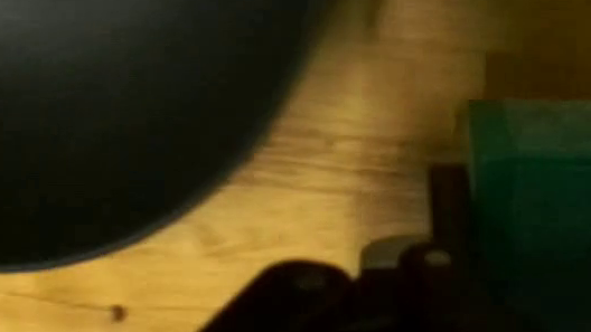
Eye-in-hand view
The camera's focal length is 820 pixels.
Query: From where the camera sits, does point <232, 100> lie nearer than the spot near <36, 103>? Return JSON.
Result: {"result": true}
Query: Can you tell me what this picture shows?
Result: A blurry close-up of a wood-grain surface with a large dark, round-edged object on the left, a green boxy object on the right, and dark gripper parts at the bottom.
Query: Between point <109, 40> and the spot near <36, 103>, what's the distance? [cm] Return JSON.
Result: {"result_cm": 2.3}
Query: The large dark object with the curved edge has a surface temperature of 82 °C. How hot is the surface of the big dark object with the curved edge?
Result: 82 °C
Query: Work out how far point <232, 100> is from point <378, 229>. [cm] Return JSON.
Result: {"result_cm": 6.7}
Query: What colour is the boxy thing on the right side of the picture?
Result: It is dark green.
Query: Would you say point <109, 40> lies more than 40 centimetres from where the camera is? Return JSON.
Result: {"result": false}
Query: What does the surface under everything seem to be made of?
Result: Light wood, or something wood-like
